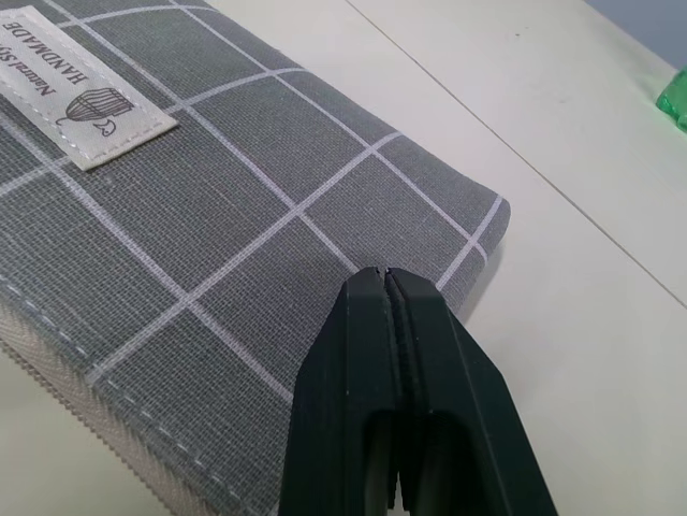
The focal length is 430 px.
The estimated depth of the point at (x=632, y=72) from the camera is 0.402 meters.
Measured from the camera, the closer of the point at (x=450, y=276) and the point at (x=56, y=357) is the point at (x=56, y=357).
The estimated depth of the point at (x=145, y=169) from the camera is 0.103 meters.
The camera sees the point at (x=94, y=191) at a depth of 0.096 meters.
